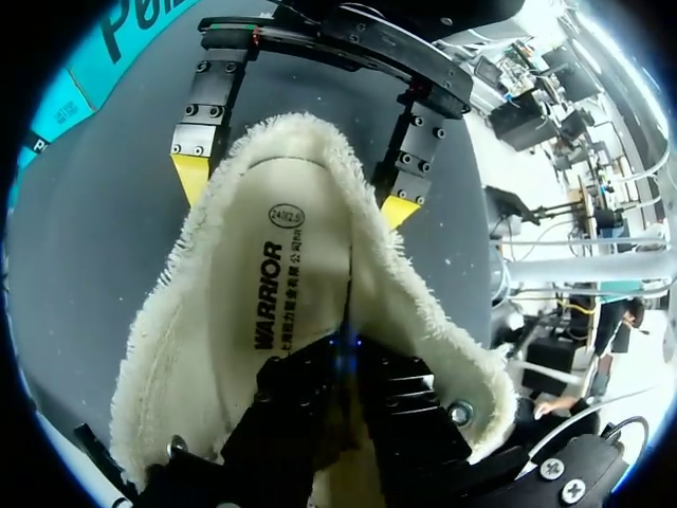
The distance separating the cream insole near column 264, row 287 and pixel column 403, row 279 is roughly 62 millimetres.
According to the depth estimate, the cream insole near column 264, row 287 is 99 millimetres from the camera.
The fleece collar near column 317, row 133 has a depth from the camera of 89 millimetres.
